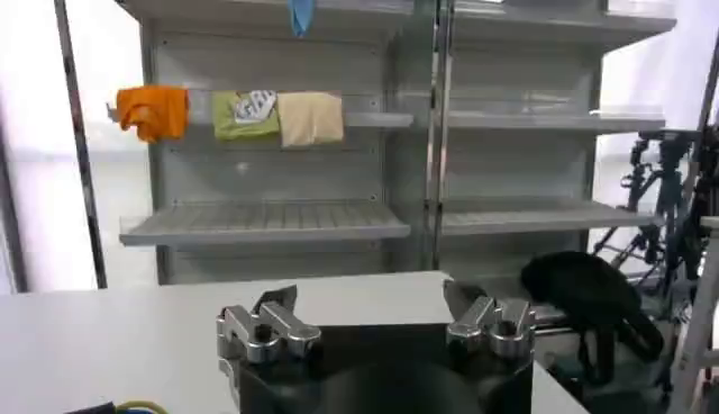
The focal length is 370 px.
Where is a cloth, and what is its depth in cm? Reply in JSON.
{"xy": [153, 107], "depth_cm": 101.5}
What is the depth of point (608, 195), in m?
1.843
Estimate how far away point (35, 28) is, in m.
1.435
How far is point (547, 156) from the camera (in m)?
1.708
